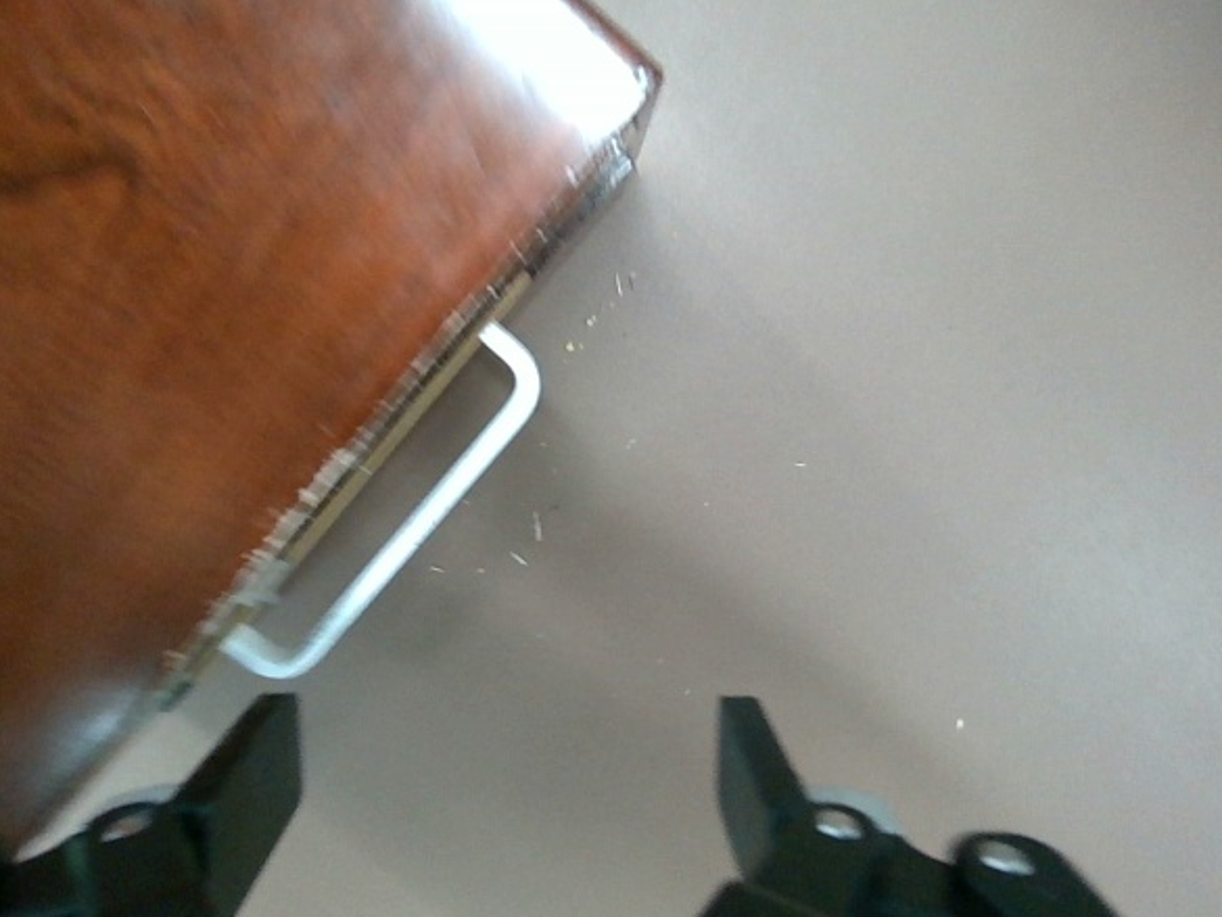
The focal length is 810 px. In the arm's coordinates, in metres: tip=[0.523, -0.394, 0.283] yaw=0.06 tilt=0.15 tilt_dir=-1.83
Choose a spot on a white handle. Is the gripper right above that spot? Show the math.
White handle: pixel (425, 521)
Going straight down, the gripper lands at: (566, 416)
Error right in the image ≈ -0.055 m
Error up in the image ≈ -0.018 m
Image right, in the arm's axes = (cos(yaw), sin(yaw)) = (cos(0.06), sin(0.06)) = (0.998, 0.060)
Image up, in the arm's axes = (-sin(yaw), cos(yaw)) = (-0.060, 0.998)
Move = error right × image right + error up × image up = -0.055 × (0.998, 0.060) + (-0.018) × (-0.060, 0.998) = (-0.054, -0.021) m
Goal = tip + move = (0.523, -0.394) + (-0.054, -0.021) = (0.469, -0.415) m
Length of the move = √((-0.054)² + (-0.021)²) = 0.058 m
Lined up (within 0.02 m)? 0.058 ≥ 0.02, so no
